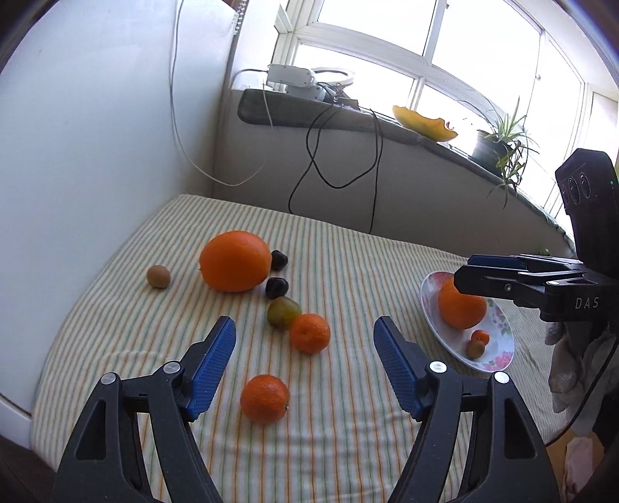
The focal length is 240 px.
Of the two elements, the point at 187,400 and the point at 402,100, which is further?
the point at 402,100

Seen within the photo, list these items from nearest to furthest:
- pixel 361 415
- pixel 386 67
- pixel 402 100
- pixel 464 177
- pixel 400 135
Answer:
pixel 361 415
pixel 400 135
pixel 464 177
pixel 386 67
pixel 402 100

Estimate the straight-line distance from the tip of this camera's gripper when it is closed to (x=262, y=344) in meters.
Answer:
0.100

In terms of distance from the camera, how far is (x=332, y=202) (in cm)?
57.9

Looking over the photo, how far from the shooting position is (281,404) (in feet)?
0.467

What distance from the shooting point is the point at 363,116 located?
1.480ft

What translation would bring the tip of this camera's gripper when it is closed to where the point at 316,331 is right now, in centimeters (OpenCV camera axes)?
(1.1, 2.9, 7.0)

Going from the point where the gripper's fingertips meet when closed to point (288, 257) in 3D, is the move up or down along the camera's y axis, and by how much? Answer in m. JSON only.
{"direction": "up", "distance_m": 0.035}

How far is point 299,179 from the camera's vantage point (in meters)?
0.542

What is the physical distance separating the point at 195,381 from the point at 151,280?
0.643ft

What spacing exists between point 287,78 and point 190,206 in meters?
0.377

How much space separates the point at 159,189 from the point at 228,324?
12.84 inches

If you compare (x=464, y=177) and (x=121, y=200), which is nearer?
(x=121, y=200)

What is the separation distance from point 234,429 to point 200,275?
0.567ft

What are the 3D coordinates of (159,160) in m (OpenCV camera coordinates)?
(-0.224, -0.150, 0.296)

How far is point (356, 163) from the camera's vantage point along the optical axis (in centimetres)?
51.2

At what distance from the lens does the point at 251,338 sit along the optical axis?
0.694 feet

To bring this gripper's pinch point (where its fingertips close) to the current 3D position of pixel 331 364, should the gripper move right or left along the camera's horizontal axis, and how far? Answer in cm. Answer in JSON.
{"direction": "right", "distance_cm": 2.5}

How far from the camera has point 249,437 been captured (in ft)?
0.449

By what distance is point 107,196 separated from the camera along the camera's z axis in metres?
0.202

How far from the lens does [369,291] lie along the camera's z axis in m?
0.297

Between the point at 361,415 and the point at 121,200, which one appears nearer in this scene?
the point at 361,415

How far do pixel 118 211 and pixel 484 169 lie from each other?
0.799 metres

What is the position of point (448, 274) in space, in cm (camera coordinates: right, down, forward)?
(22.3, 2.6, 31.9)

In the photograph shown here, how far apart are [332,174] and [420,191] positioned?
0.771 ft

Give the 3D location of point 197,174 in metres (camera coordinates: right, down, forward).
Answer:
(-0.230, -0.177, 0.452)

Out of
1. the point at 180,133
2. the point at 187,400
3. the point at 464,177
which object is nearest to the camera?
the point at 187,400
